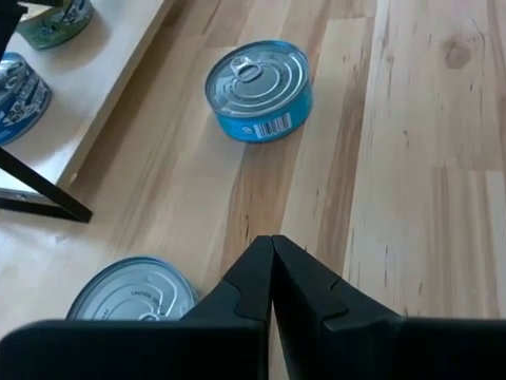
Would the silver tin near (x=131, y=290) be on the right or left hand side of a person facing the camera head-on?
[A] left
[B] right

[B]

Because of the silver tin near (x=131, y=290), which side of the frame is the safe lane, left or right?
[A] left
[B] right

[B]

